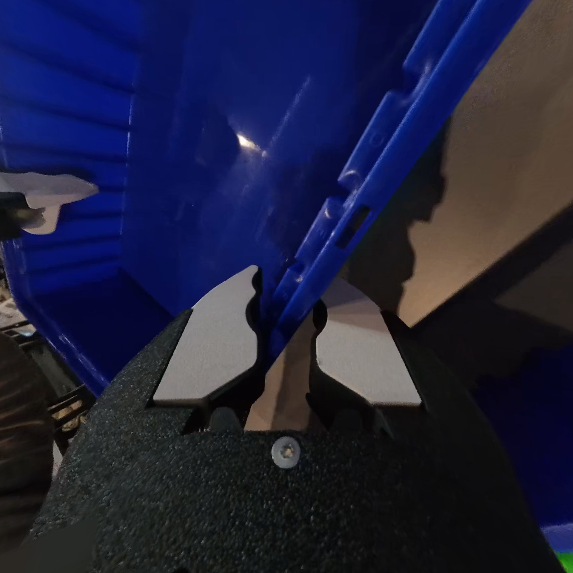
the bin near (412, 131) depth estimate (mm): 64
pixel (340, 249) camera depth (mm): 83
depth of pixel (323, 17) (mm): 145
